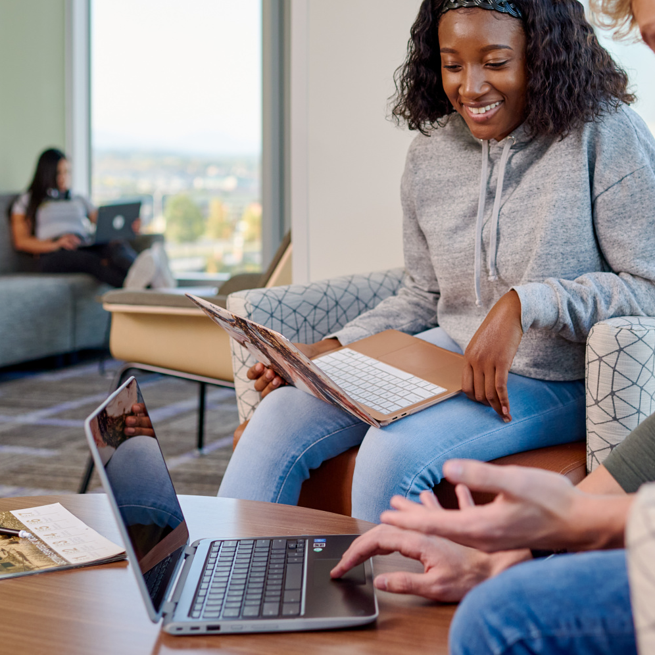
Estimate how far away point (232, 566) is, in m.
0.902
